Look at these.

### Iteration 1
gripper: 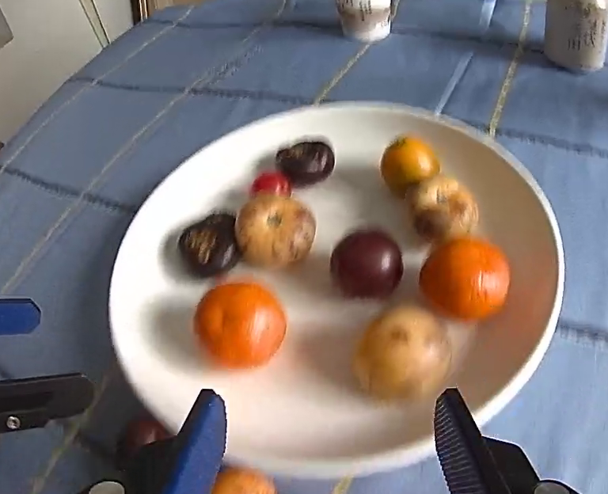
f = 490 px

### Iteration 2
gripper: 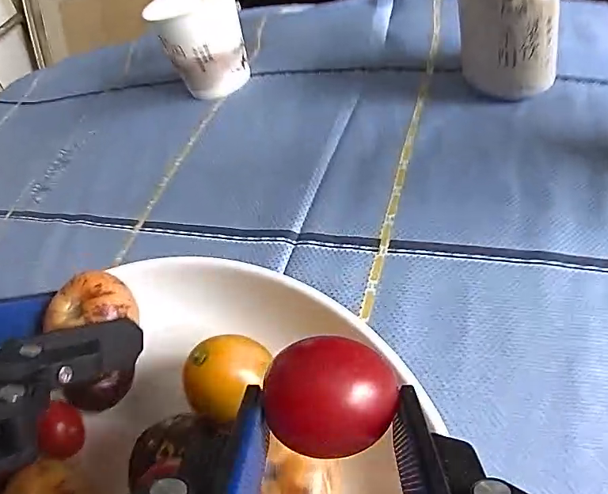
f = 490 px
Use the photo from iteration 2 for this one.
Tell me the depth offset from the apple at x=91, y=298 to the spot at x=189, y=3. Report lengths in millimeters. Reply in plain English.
The extra depth of the spot at x=189, y=3 over the apple at x=91, y=298 is 186 mm.
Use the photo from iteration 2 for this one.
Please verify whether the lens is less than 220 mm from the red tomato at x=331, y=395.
yes
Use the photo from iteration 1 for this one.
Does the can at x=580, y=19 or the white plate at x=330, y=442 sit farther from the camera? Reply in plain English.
Looking at the can at x=580, y=19 and the white plate at x=330, y=442, the one further back is the can.
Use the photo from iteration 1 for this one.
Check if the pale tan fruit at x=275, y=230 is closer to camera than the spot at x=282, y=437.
no
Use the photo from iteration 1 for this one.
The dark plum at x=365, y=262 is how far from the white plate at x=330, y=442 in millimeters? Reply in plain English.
The actual distance between the white plate at x=330, y=442 and the dark plum at x=365, y=262 is close to 92 mm.
